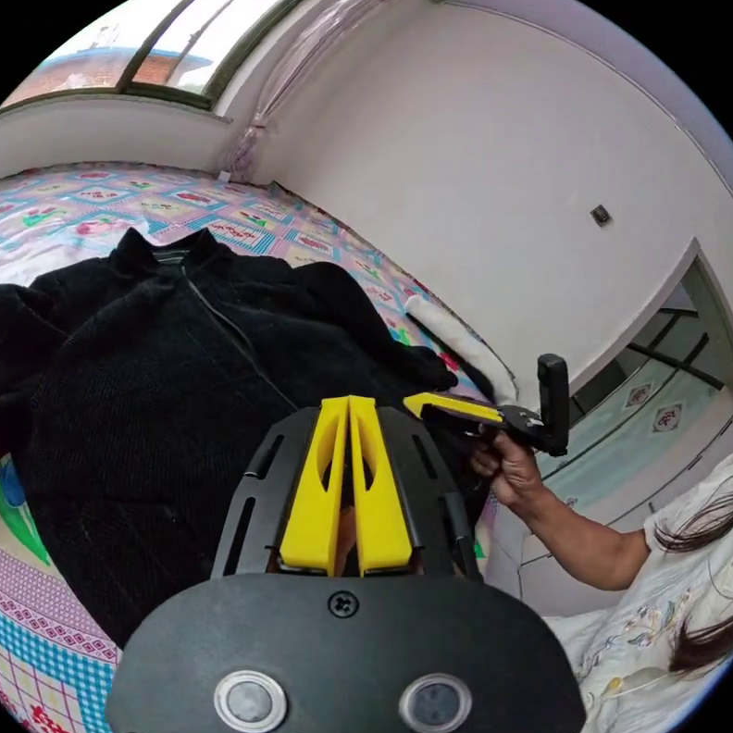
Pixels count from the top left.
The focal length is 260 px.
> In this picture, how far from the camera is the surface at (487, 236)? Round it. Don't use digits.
one hundred twenty centimetres
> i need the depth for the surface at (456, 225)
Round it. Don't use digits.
one hundred twenty-five centimetres
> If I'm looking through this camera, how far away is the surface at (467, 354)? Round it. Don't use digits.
seventy-four centimetres
